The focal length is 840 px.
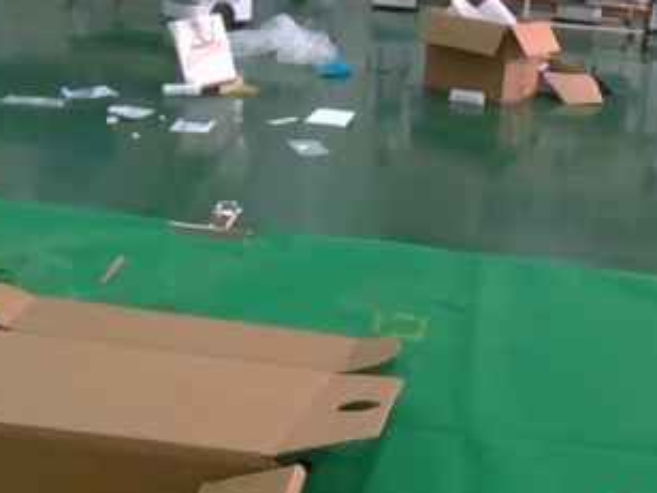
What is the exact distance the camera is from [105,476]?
0.42m

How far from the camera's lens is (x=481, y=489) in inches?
17.92

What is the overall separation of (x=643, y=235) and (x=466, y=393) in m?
2.54

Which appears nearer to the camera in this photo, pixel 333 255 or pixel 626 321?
pixel 626 321

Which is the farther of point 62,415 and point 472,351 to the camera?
point 472,351

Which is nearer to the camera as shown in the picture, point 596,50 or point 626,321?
point 626,321

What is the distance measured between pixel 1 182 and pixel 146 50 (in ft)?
6.22

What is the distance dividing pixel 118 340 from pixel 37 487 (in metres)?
0.18

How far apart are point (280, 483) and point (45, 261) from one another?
400 mm

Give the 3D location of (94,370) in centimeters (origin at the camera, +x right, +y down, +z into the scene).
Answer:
(-13.9, 7.5, 52.8)

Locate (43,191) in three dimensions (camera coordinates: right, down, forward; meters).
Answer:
(-0.948, -0.184, 2.994)

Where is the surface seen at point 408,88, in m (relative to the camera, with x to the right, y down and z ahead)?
(0.421, -0.815, 4.347)

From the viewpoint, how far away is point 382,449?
0.49 metres

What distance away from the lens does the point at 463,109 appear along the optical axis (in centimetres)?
407.9

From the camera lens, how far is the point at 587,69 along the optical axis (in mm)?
4884

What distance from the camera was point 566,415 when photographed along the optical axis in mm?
520

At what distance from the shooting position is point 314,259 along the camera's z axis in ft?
2.41

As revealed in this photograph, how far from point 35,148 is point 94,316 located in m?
2.92

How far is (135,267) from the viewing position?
70.7 centimetres

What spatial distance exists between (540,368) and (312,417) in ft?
0.63

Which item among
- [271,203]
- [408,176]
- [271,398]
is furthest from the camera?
[408,176]

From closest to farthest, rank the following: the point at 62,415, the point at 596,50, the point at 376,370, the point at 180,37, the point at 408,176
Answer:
the point at 62,415
the point at 376,370
the point at 408,176
the point at 180,37
the point at 596,50

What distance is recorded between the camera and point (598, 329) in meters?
0.62
